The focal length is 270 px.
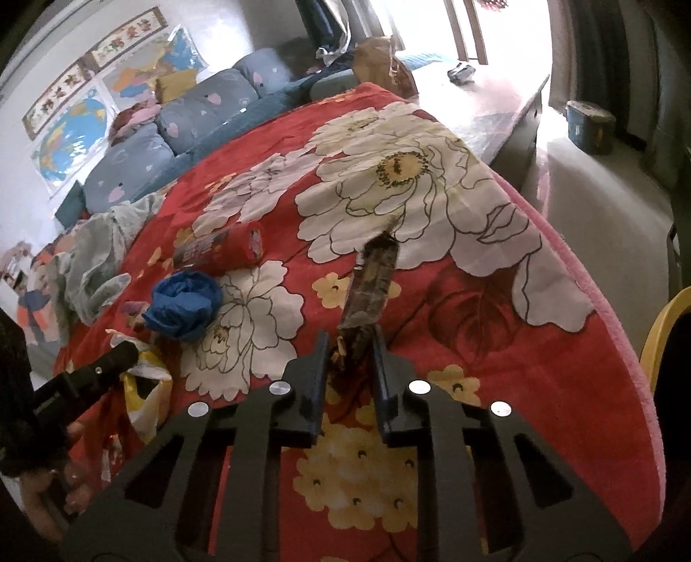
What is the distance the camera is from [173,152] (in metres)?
1.851

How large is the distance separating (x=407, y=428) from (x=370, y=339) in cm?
4.4

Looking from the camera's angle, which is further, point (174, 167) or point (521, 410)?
point (174, 167)

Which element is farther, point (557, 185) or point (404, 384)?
point (557, 185)

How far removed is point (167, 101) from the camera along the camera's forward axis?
5.600 ft

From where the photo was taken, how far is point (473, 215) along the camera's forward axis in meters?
0.140

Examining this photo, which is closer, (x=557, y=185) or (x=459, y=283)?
(x=459, y=283)

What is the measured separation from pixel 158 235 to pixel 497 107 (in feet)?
2.829

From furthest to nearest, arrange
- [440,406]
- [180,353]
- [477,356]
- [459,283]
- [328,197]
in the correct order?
[328,197] > [180,353] > [459,283] > [477,356] > [440,406]

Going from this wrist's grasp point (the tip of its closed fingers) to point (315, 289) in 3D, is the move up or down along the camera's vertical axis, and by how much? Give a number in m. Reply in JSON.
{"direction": "up", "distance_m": 0.028}

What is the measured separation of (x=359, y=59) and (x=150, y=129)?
2.129m

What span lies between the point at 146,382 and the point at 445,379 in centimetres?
18.6

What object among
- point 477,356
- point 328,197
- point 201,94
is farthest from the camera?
point 201,94

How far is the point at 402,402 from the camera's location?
0.247 ft

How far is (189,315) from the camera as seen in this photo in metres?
0.148

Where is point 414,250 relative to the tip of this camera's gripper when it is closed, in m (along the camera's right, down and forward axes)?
(0.038, -0.050, 0.017)

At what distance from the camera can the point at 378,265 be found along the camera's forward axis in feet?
0.339

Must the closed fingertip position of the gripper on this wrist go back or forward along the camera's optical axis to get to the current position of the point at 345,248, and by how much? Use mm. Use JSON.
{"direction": "forward", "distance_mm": 39}

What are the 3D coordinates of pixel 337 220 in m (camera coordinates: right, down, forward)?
(-0.005, -0.039, 0.188)

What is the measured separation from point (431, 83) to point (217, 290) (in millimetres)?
1138

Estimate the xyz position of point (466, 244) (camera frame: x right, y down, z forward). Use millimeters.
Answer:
(66, -17, 134)

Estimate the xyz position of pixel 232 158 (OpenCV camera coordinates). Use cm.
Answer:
(-20.1, -20.8, 41.2)

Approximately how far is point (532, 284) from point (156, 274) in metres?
0.327

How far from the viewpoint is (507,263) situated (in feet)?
0.386

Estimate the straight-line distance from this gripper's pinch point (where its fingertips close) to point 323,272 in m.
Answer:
0.052

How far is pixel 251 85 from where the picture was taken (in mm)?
1995

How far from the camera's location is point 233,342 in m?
0.151
